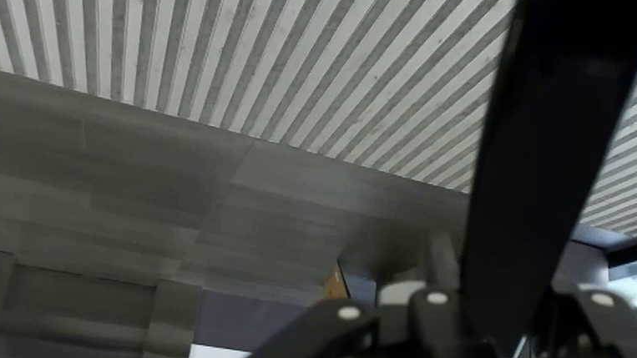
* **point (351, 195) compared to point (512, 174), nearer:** Point (512, 174)
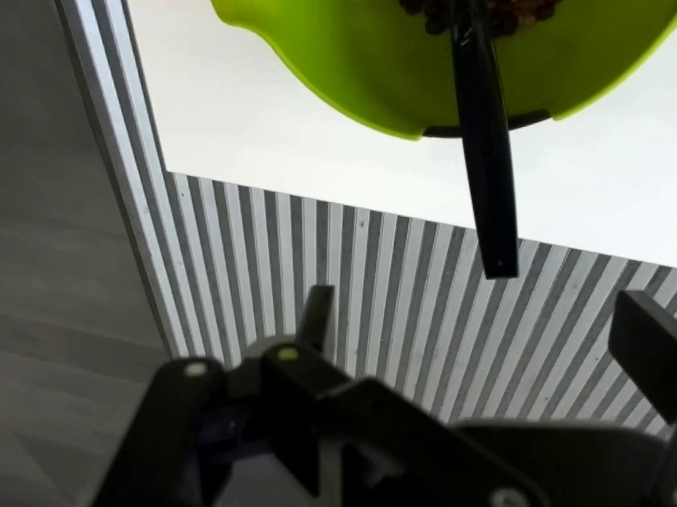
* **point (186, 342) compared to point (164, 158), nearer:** Point (164, 158)
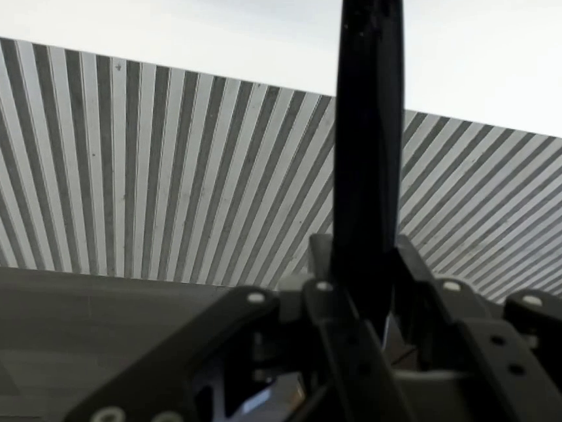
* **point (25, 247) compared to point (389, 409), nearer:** Point (389, 409)
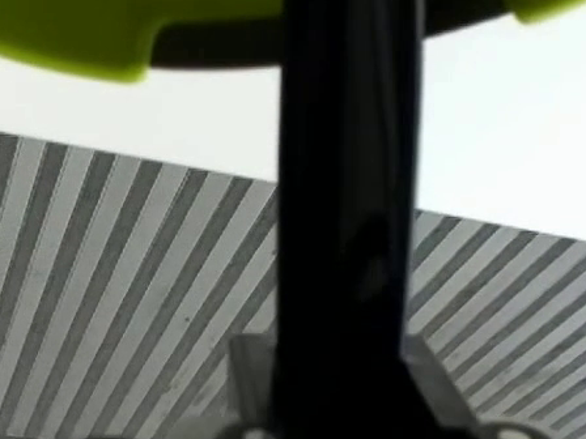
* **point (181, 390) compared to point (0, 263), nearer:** Point (0, 263)
